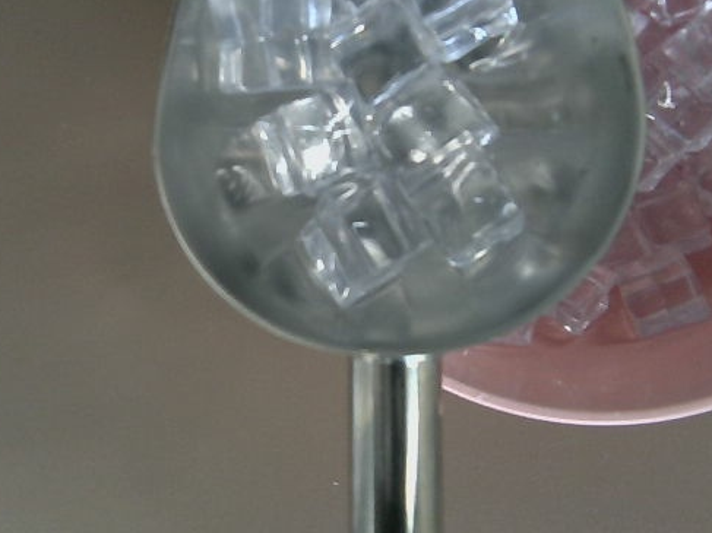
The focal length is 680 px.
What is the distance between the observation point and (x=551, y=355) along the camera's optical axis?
0.23 metres

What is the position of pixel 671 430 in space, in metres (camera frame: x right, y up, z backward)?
(0.127, -0.066, -0.278)

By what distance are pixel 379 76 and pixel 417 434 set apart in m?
0.08

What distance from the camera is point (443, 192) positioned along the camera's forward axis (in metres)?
0.15

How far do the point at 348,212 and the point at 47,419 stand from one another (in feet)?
0.67

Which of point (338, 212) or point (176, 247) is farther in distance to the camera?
point (176, 247)

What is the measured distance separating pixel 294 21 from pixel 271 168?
0.117ft

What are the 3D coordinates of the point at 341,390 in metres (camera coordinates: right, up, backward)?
(-0.006, -0.052, -0.282)

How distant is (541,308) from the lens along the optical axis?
139 mm

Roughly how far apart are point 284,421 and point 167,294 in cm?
7.4

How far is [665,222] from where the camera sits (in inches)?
9.69

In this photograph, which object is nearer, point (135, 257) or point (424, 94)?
point (424, 94)

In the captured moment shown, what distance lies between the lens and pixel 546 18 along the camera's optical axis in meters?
0.16

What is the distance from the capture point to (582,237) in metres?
0.14

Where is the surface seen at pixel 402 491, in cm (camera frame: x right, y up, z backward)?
(0.8, -3.9, -12.0)

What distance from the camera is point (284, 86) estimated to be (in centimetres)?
15.2

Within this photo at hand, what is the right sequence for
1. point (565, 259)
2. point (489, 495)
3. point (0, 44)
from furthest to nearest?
point (0, 44), point (489, 495), point (565, 259)

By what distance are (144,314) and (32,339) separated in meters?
0.05

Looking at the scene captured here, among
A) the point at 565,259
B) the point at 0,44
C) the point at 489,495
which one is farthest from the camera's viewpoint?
the point at 0,44

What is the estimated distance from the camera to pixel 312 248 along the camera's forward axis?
14.5cm

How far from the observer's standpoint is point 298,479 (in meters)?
0.28

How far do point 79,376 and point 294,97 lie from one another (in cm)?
19.0

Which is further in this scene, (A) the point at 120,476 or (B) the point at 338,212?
(A) the point at 120,476
